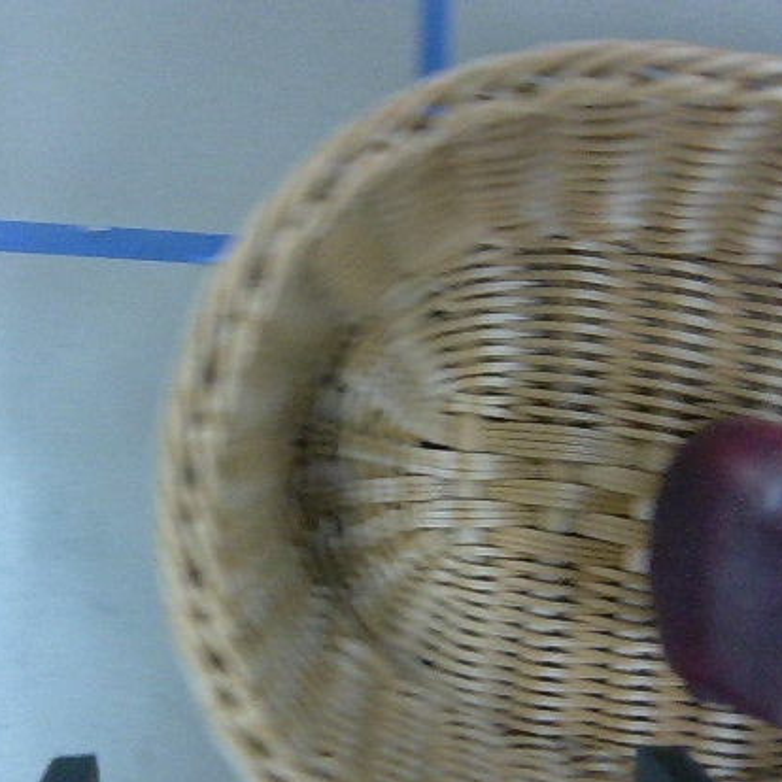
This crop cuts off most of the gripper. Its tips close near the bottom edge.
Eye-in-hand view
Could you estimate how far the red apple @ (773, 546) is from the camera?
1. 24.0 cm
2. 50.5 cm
1

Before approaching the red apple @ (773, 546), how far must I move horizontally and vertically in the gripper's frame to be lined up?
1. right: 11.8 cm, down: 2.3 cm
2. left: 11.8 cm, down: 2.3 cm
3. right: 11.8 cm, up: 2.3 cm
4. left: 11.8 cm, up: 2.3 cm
3

